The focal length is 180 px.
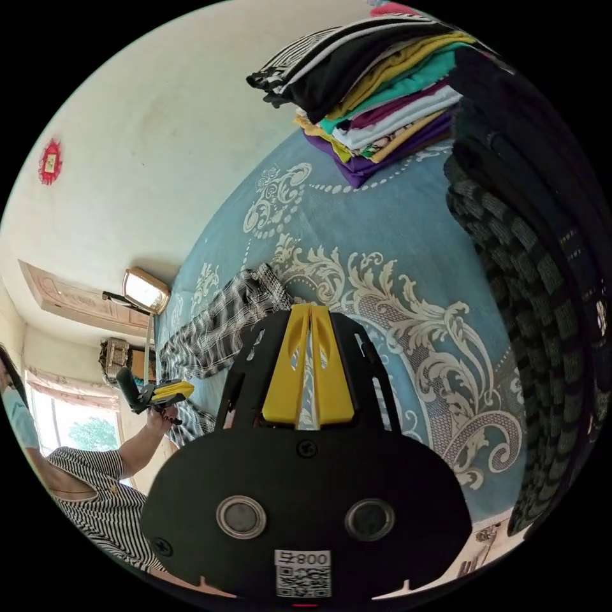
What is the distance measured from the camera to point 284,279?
25.0 centimetres

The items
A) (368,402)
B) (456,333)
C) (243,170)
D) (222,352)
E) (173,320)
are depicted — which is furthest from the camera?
(173,320)

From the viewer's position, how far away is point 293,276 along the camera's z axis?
0.24m

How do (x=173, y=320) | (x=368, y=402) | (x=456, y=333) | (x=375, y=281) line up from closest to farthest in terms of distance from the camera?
(x=368, y=402)
(x=456, y=333)
(x=375, y=281)
(x=173, y=320)

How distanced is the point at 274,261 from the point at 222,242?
0.28 meters

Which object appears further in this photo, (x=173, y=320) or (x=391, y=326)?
(x=173, y=320)

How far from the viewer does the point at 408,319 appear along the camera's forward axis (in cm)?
13.9

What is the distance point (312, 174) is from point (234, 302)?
0.910 ft

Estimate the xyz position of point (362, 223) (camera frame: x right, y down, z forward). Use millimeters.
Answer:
(66, -101, 188)

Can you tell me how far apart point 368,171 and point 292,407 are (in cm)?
25.5

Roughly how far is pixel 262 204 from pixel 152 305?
3.462 ft

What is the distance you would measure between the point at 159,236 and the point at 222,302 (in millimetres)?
626

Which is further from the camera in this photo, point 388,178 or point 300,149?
point 300,149

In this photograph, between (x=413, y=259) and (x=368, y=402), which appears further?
(x=413, y=259)

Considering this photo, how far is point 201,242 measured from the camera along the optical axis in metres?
0.61

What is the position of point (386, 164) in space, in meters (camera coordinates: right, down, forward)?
(0.101, -0.183, 0.166)

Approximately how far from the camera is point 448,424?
9.3 centimetres

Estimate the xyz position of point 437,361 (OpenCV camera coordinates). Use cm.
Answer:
(10.5, 4.1, 11.6)

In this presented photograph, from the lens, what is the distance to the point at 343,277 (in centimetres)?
18.8

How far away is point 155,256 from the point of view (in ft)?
2.23

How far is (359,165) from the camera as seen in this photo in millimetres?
176

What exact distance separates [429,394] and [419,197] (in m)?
0.19

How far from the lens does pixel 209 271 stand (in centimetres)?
47.7
